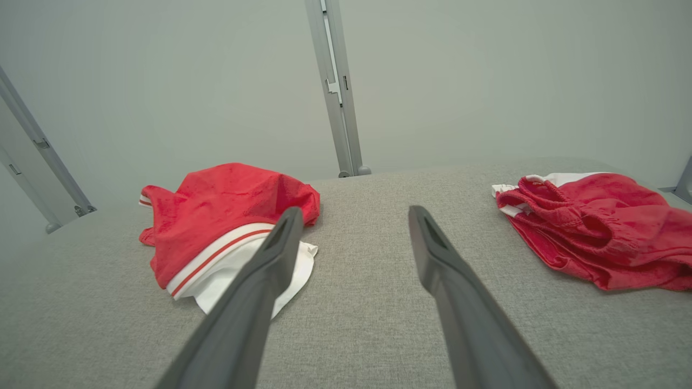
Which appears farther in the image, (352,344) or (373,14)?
(373,14)

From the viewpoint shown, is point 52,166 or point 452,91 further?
point 52,166

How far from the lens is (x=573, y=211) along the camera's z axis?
0.729 feet

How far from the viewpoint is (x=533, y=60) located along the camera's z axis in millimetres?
532

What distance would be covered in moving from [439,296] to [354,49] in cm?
58.3

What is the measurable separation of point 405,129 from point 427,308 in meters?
0.482

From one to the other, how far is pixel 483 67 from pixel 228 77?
56.7 cm

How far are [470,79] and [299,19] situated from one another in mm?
380

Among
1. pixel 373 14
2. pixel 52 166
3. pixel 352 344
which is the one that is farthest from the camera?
pixel 52 166

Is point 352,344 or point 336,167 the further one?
point 336,167

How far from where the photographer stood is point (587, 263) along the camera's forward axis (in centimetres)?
21.5

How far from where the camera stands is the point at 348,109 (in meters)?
0.613

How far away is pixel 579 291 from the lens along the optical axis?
21.1 centimetres

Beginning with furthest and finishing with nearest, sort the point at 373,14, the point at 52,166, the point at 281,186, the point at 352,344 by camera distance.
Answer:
the point at 52,166
the point at 373,14
the point at 281,186
the point at 352,344

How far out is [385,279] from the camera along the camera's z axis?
0.251m

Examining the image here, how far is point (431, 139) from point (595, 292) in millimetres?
473

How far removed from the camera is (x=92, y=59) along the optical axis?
64.1 cm

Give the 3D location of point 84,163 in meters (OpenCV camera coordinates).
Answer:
(-0.831, -0.093, 0.817)

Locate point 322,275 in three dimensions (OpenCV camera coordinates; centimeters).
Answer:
(-2.3, 8.3, 26.9)

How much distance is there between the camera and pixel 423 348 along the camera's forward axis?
7.61 inches

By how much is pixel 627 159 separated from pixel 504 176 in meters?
0.505

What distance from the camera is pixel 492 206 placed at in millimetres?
326

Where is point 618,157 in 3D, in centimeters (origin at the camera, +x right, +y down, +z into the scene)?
(65.6, -8.6, 61.2)
